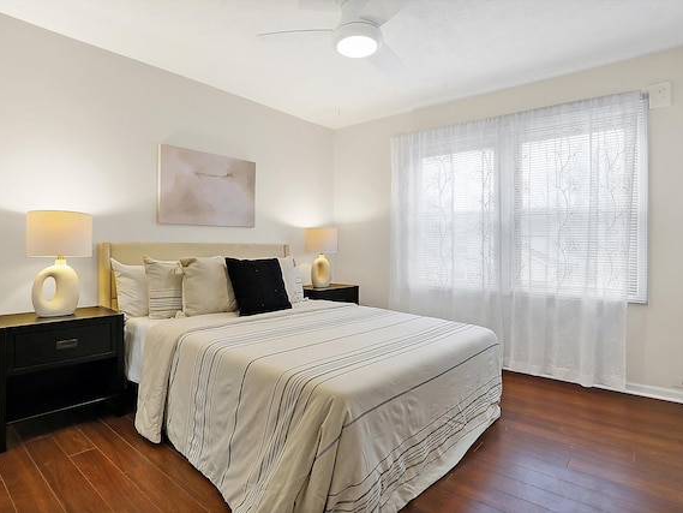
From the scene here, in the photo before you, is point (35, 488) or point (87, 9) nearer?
point (35, 488)

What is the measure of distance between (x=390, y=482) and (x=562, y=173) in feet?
8.95

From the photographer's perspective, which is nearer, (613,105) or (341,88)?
(613,105)

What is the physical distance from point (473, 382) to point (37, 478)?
2.24 metres

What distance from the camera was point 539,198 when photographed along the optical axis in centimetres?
328

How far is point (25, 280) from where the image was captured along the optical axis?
256cm

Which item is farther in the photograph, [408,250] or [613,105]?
[408,250]

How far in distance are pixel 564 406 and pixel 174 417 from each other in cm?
253

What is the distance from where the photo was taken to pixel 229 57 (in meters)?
2.97

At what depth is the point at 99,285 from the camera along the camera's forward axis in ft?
9.40

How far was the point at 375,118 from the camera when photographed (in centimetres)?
441

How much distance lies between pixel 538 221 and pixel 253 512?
296cm

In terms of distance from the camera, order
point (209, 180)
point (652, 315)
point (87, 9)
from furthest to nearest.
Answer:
point (209, 180)
point (652, 315)
point (87, 9)

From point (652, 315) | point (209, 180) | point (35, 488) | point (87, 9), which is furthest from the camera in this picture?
point (209, 180)

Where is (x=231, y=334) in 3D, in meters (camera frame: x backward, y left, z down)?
(-2.18, 0.61, 0.43)

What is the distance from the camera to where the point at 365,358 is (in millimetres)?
1825

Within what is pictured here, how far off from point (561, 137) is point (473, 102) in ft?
2.96

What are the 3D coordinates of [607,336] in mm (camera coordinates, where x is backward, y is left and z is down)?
(-2999, -2033, 614)

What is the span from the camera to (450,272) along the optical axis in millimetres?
3797

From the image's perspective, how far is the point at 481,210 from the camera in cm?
359

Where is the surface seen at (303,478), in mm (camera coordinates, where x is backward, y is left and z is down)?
(-1392, 136, 785)

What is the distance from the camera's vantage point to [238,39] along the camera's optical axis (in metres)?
2.71

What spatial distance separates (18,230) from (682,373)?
461 centimetres
